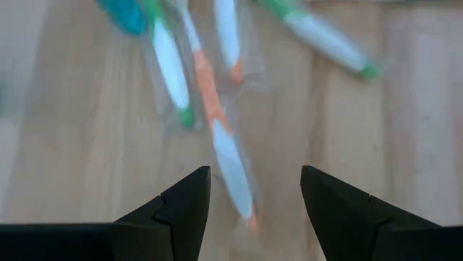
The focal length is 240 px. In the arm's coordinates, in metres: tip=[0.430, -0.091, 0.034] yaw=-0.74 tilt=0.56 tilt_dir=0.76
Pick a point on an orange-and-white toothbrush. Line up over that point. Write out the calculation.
Orange-and-white toothbrush: pixel (220, 134)
Spot straight below the gripper: (247, 176)
Error right in the image: about -0.017 m
Error up in the image: about 0.026 m
Image right, in the arm's axes = (cos(yaw), sin(yaw)) = (cos(-0.74), sin(-0.74)) = (0.738, -0.674)
Image up, in the arm's axes = (-sin(yaw), cos(yaw)) = (0.674, 0.738)
Move = error right * image right + error up * image up = -0.017 * (0.738, -0.674) + 0.026 * (0.674, 0.738) = (0.005, 0.031) m
New position = tip + move = (0.430, -0.091) + (0.005, 0.031) = (0.435, -0.060) m
Length of the move = sqrt(0.005^2 + 0.031^2) = 0.031 m
Already lined up (within 0.02 m)? 0.031 >= 0.02, so no
